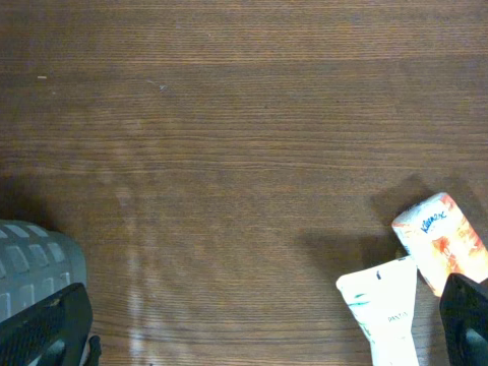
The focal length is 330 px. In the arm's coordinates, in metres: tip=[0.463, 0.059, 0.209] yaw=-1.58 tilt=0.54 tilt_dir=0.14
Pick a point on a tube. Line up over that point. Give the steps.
Tube: pixel (377, 289)
Where the gripper would land: (276, 238)
Gap right in the picture ≈ 0.082 m
Gap up in the picture ≈ -0.035 m
Picture right, in the arm's axes = (cos(yaw), sin(yaw)) = (cos(-1.58), sin(-1.58)) = (-0.009, -1.000)
Picture up, in the arm's axes = (-sin(yaw), cos(yaw)) = (1.000, -0.009)
Move = gap right * picture right + gap up * picture up = 0.082 * (-0.009, -1.000) + (-0.035) * (1.000, -0.009) = (-0.036, -0.082) m
New position = tip + move = (0.463, 0.059) + (-0.036, -0.082) = (0.427, -0.023) m
Length of the move = sqrt((-0.036)^2 + (-0.082)^2) = 0.090 m
Lined up before moving (within 0.02 m)? 0.090 >= 0.02, so no
